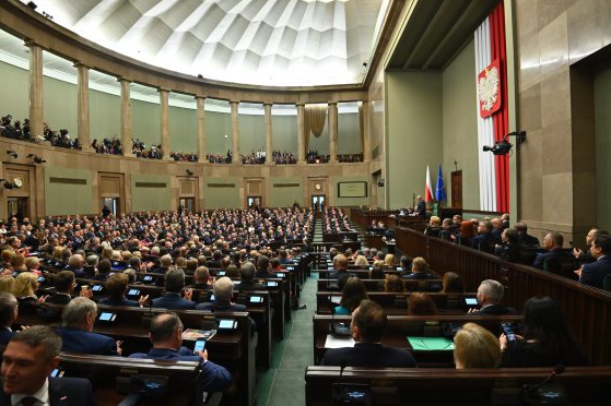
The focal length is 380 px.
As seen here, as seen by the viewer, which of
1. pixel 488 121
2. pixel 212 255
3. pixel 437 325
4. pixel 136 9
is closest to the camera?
pixel 437 325

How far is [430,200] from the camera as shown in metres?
17.6

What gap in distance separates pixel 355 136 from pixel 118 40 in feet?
67.9

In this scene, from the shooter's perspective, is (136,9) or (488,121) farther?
(136,9)

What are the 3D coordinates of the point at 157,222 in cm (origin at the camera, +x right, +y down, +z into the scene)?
(-694, 90, 1755)

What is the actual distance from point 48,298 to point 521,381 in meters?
4.68

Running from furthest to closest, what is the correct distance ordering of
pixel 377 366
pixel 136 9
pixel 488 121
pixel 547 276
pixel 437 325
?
pixel 136 9
pixel 488 121
pixel 547 276
pixel 437 325
pixel 377 366

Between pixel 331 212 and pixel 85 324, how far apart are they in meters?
21.9

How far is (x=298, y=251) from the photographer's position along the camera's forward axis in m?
10.5

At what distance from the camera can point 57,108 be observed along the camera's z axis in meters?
22.7

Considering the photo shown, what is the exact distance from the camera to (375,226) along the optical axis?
14.5 meters

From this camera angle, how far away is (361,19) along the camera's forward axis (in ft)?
87.1

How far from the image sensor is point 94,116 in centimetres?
2485

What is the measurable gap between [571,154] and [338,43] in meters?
25.3

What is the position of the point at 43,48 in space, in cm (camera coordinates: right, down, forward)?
(-1214, -715, 1726)

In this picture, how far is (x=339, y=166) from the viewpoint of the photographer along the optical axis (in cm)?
2943

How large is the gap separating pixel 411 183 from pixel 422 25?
24.6 ft

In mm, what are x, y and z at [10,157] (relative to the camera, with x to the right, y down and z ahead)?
(-11471, -1761, 14381)

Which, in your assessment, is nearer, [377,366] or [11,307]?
[377,366]

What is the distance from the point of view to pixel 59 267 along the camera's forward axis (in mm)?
6533

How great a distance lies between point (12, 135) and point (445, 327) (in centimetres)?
1772

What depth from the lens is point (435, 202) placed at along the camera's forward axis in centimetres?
1787
